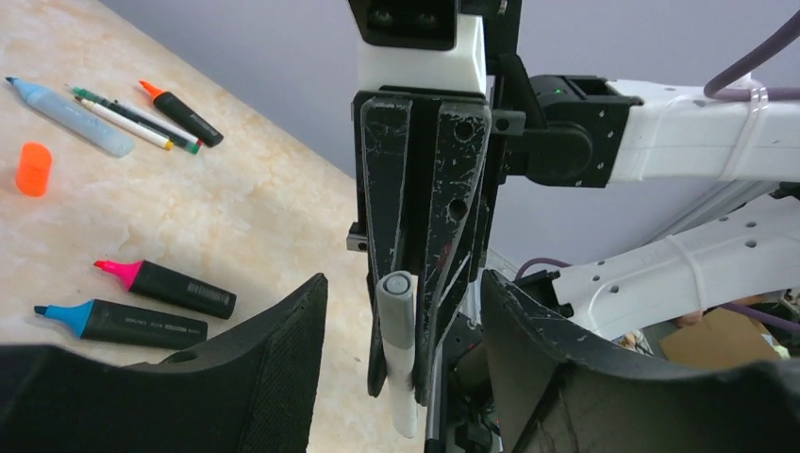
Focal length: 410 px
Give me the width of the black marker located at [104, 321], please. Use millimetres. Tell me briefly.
Best guess: 25 mm.
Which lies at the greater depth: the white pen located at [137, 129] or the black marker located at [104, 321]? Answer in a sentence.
That would be the white pen.
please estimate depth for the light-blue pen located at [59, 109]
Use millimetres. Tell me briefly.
Somewhere near 347 mm.
